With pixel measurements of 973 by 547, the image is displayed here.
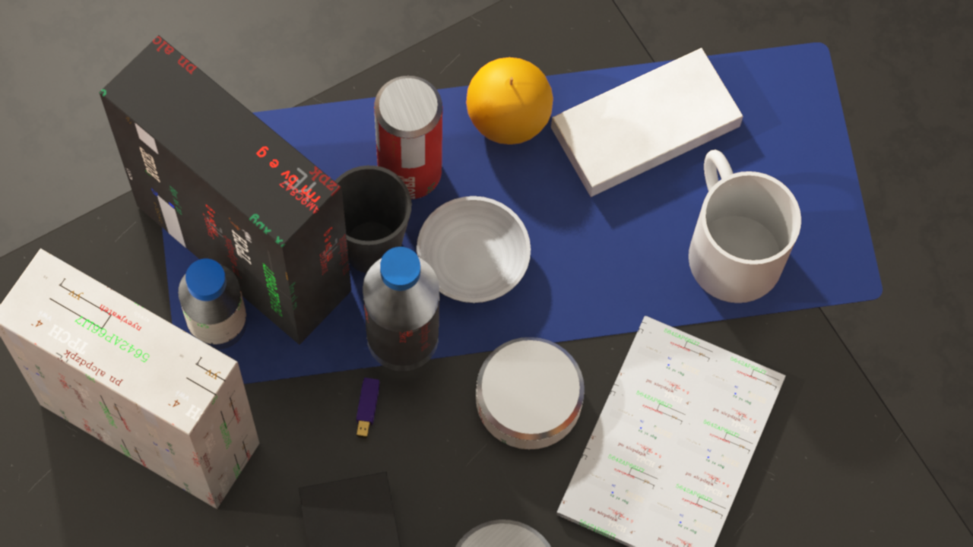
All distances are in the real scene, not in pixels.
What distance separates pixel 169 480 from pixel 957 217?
1.293 meters

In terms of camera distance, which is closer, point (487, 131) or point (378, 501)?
point (378, 501)

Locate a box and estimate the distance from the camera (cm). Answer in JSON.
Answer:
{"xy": [646, 121], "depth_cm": 180.0}

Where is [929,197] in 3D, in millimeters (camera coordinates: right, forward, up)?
(547, 2678, 93)

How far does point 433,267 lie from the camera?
1764mm

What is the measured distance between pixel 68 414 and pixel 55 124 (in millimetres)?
1052

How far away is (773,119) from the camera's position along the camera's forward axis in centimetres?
182.8

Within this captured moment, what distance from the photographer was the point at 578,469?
67.24 inches

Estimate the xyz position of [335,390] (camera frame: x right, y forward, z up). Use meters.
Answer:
(-0.121, 1.737, -0.094)

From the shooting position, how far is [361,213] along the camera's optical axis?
1767 mm

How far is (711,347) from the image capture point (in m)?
1.746

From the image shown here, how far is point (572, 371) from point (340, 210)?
244 millimetres

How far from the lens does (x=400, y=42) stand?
2733 millimetres

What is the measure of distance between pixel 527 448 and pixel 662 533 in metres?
0.126

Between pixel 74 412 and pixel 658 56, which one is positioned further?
pixel 658 56

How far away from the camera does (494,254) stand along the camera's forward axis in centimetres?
177.5

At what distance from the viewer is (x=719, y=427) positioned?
172.3 centimetres

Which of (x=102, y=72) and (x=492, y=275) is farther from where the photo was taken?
(x=102, y=72)
